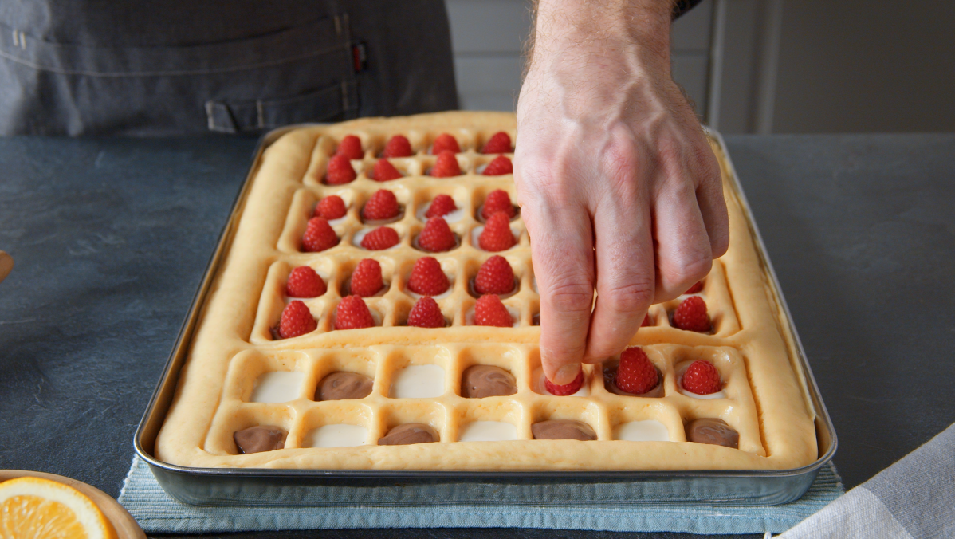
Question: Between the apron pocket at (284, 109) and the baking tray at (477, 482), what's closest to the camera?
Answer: the baking tray

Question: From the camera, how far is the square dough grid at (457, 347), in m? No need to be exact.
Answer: approximately 0.59 metres

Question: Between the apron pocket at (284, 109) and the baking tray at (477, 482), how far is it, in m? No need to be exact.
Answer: approximately 0.47 metres

